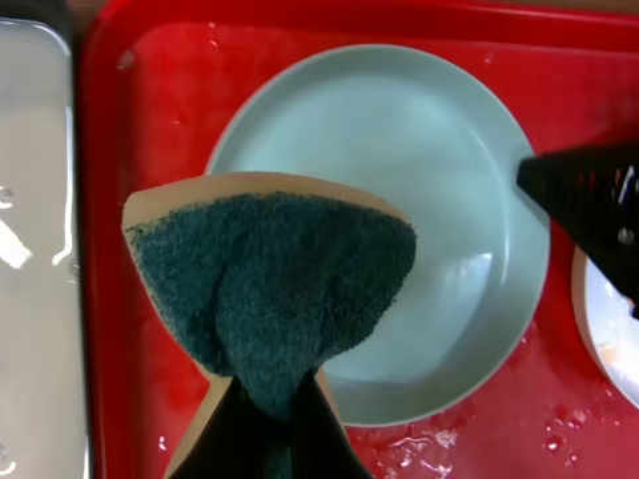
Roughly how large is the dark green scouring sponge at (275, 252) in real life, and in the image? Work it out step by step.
Real size ≈ 3.9 cm
Edge pixels: (184, 347), (329, 198)
Size in the image = √((329 − 184)² + (347 − 198)²) = 208 px
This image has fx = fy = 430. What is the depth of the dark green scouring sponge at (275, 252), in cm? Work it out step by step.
Depth = focal length × real size / size in the image = 430 × 3.9 / 208 = 8.1 cm
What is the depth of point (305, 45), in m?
0.217
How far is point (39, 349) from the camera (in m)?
0.196
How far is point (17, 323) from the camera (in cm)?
19.4
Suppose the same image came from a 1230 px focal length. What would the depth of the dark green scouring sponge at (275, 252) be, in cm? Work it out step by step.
Depth = focal length × real size / size in the image = 1230 × 3.9 / 208 = 23.1 cm
